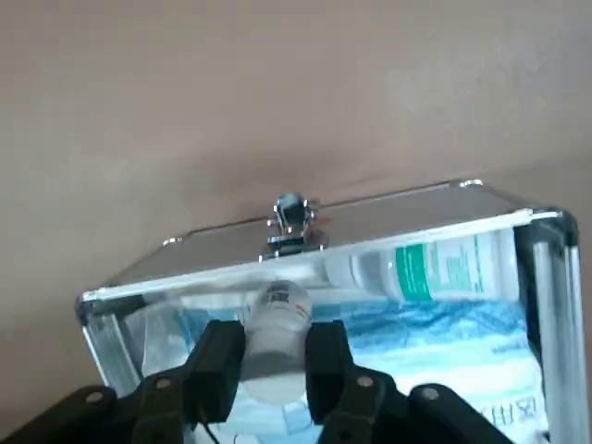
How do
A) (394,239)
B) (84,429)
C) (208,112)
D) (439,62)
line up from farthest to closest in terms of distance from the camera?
(208,112) > (439,62) > (394,239) > (84,429)

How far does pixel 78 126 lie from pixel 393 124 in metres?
0.253

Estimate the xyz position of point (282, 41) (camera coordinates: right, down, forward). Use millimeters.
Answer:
(-12, -133, 257)

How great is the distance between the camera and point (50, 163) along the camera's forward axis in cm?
30.3

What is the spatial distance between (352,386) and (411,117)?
0.213 meters

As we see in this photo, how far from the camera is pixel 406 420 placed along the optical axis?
92mm

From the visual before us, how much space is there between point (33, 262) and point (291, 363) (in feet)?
1.050

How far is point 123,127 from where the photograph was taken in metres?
0.287

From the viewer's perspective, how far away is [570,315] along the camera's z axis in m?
0.157

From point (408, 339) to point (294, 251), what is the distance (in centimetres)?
8.1

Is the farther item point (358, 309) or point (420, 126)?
point (420, 126)

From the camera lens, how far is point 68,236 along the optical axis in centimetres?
31.8

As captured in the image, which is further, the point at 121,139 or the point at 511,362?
the point at 121,139

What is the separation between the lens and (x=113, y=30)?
269 millimetres

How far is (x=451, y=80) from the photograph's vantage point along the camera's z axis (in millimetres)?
250

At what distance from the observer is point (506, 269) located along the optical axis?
7.00 inches

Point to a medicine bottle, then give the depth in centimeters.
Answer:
(275, 335), 13.0 centimeters

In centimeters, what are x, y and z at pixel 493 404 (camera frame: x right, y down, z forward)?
(10.0, 9.2, 18.3)
